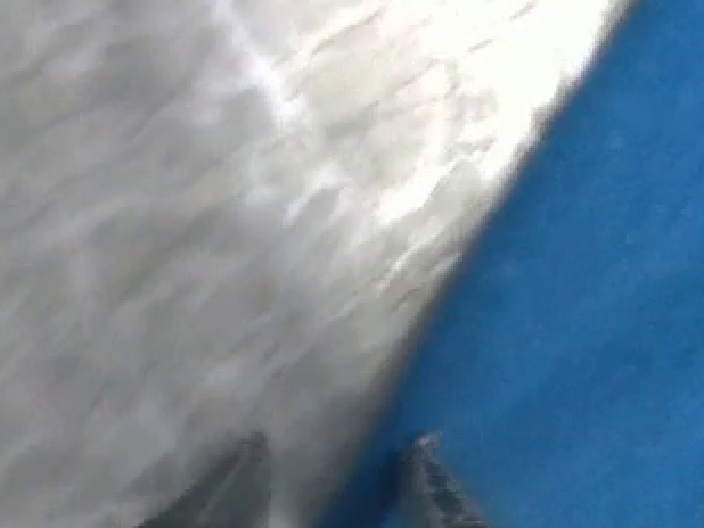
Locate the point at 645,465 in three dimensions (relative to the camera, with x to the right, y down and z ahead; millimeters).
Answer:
(60, 41, 179)

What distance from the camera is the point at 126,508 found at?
147mm

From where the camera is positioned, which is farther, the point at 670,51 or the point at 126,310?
the point at 670,51

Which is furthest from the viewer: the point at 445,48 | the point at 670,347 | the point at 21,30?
the point at 670,347

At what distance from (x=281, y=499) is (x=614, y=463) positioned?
6.8cm

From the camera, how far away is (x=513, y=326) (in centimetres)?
16.3

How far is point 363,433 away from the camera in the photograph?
161mm

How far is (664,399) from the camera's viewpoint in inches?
6.91

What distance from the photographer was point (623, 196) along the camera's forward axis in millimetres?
163

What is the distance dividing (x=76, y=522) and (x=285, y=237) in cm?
5.8

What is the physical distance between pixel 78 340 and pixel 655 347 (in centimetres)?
10.7

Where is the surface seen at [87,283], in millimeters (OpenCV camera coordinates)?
(-39, 3, 134)

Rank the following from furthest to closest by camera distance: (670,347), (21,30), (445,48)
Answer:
(670,347) → (445,48) → (21,30)

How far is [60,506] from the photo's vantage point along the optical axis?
0.142 meters

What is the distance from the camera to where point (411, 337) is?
0.522ft

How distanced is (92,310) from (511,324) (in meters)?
0.074

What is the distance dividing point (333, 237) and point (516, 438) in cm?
5.5

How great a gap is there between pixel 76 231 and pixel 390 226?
0.051 meters

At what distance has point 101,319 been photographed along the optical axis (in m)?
0.137

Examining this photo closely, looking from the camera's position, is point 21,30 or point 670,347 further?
point 670,347

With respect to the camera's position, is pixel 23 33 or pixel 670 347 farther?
pixel 670 347

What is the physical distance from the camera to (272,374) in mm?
150

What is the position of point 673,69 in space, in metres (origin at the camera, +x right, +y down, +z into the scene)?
(0.057, -0.034, 0.161)
